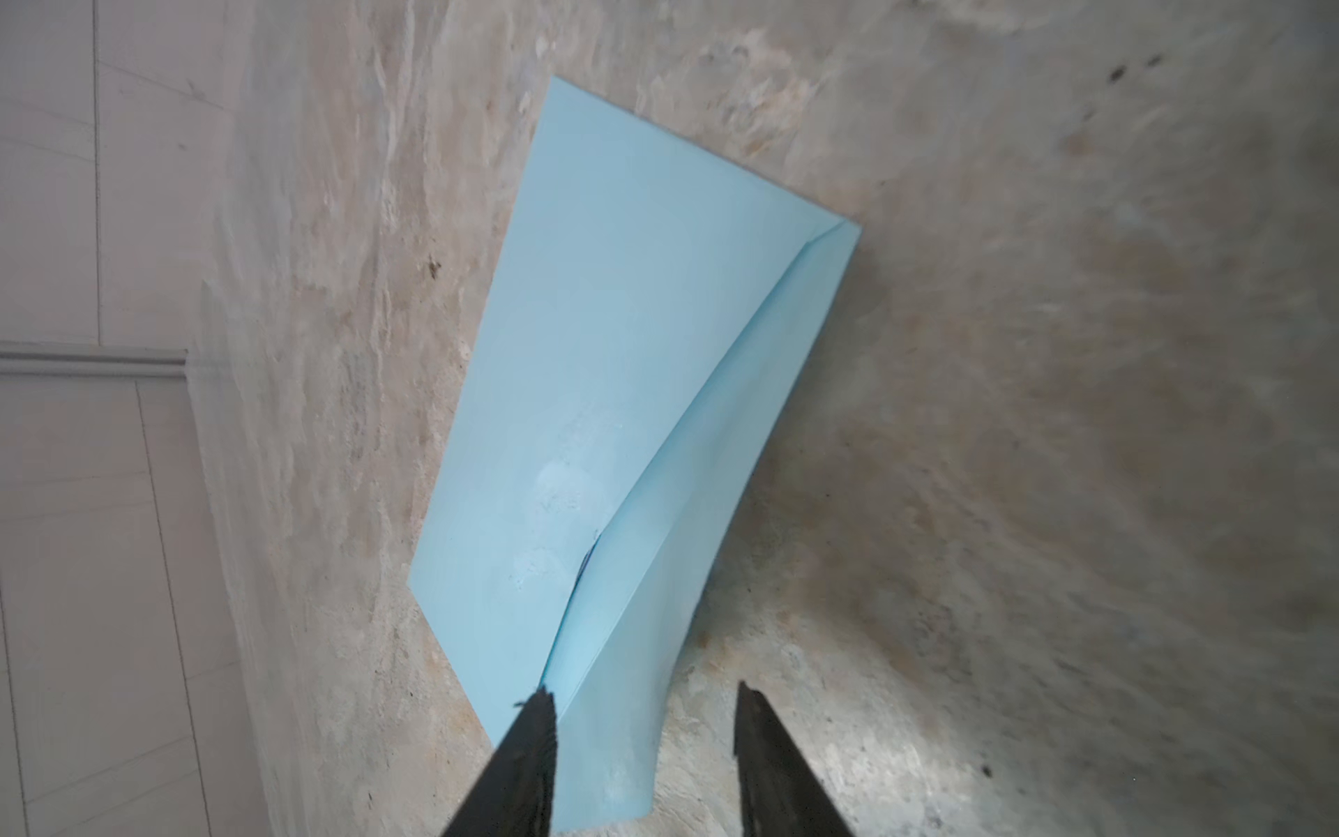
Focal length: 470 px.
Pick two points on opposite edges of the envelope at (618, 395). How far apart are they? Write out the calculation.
Physical size ≈ 21.8 cm
Edge pixels: (493, 740), (707, 152)
Size in the image = √((707 − 493)² + (740 − 152)²) = 626 px
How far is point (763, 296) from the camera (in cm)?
11.1
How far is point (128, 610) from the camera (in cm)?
55.1
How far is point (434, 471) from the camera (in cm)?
22.0
